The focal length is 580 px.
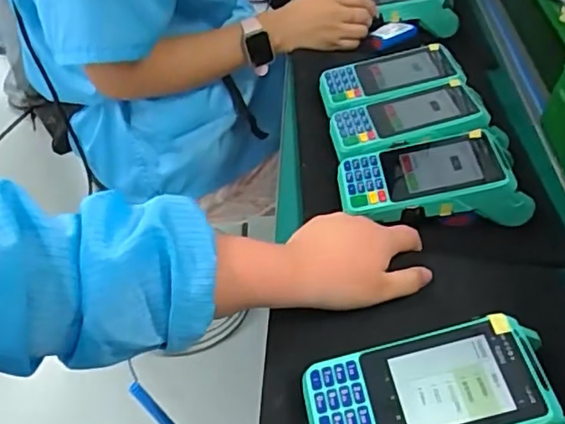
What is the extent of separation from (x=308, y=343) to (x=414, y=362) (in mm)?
80

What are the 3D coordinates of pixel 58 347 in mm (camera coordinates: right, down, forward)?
(-142, 86, 371)

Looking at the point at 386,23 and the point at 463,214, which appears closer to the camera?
the point at 463,214

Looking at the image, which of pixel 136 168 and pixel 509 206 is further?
pixel 136 168

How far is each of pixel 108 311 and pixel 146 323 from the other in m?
0.03

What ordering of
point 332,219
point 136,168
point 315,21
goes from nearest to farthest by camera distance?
point 332,219, point 315,21, point 136,168

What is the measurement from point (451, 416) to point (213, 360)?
104.6 cm

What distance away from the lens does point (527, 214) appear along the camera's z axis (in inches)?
20.50

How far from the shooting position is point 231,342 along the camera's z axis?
1.36 m

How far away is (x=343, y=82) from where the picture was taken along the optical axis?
0.65 m

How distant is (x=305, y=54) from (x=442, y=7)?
7.50 inches

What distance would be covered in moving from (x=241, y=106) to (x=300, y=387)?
1.678 feet

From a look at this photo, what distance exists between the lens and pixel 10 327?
32.6 cm

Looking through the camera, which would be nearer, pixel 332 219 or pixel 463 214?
pixel 332 219

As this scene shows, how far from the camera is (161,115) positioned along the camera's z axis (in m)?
0.79

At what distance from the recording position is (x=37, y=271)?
13.52 inches

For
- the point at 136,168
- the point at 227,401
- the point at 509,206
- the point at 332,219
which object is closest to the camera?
the point at 332,219

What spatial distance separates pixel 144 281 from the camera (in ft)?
1.21

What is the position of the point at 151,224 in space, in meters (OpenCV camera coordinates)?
(-0.082, 0.008, 0.366)

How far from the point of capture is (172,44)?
0.75m

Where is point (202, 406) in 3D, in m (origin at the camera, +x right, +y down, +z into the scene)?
(-0.180, 0.436, 1.308)

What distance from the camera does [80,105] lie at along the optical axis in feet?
2.64

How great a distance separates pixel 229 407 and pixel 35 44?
0.88 meters
